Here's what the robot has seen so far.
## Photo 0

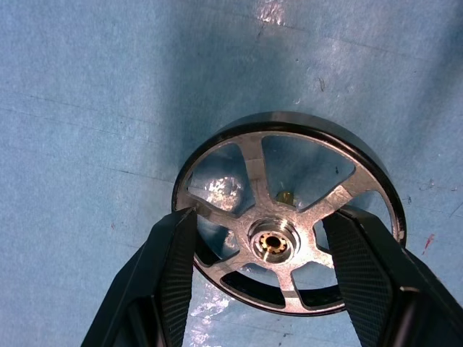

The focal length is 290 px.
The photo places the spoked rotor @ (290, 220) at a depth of 10 cm.
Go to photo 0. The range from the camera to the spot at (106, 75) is 11 cm.
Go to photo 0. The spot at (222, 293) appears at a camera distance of 14 cm.
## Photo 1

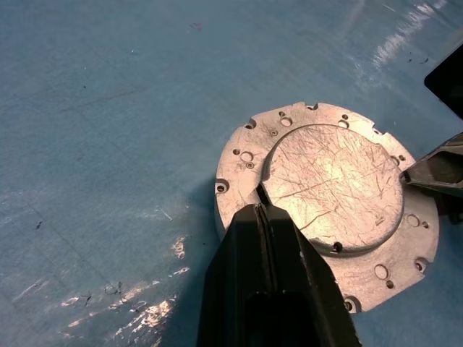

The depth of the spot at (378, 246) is 11 cm.
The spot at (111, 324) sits 10 cm from the camera.
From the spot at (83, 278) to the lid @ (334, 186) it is 10 cm.
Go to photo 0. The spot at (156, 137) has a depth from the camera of 11 cm.
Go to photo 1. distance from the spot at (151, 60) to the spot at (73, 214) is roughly 11 cm
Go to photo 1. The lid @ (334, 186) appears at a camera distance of 11 cm.
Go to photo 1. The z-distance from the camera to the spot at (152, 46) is 18 cm.
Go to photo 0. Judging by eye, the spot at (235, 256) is 11 cm from the camera.
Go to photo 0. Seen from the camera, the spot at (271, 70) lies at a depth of 10 cm.
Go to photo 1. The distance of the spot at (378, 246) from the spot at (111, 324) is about 10 cm.
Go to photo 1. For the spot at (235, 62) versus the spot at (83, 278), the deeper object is the spot at (235, 62).
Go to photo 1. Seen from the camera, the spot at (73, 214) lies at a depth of 11 cm.
